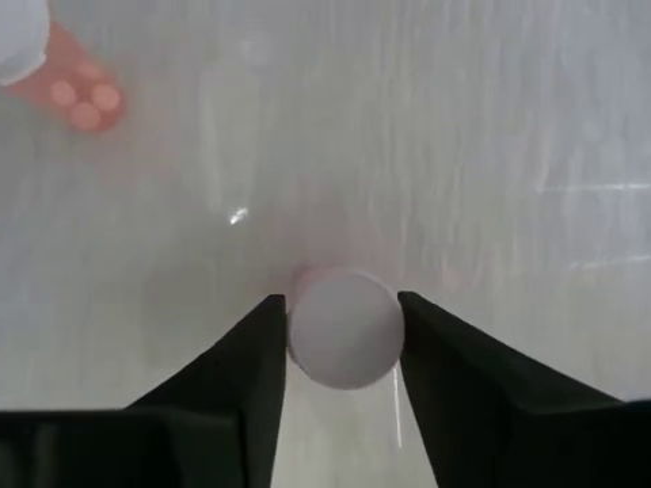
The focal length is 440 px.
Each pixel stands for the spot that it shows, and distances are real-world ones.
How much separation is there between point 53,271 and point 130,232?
0.097ft

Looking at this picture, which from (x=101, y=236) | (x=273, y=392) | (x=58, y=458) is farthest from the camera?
(x=101, y=236)

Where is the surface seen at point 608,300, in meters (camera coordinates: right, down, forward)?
(0.105, 0.021, 0.168)

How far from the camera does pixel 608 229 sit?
0.167 m

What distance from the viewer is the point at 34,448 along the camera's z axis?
0.035m

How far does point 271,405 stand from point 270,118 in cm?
10.4

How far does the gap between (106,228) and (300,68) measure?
3.45 inches

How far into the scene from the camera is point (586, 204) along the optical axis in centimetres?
16.7

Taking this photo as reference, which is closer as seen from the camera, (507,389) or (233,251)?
(507,389)

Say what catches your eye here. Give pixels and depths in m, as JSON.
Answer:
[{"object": "small pink bottle", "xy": [343, 330], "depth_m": 0.096}]

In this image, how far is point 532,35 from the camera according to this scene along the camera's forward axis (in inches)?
6.47

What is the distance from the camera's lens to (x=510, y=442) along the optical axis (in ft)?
0.197

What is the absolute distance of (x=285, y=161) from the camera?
15.6 cm

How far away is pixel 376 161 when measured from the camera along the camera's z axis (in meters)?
0.159

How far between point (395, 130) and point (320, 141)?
0.089 feet

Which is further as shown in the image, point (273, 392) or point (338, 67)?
point (338, 67)

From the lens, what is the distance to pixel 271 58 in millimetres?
155

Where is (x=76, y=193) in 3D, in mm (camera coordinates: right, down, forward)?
(-86, -18, 148)
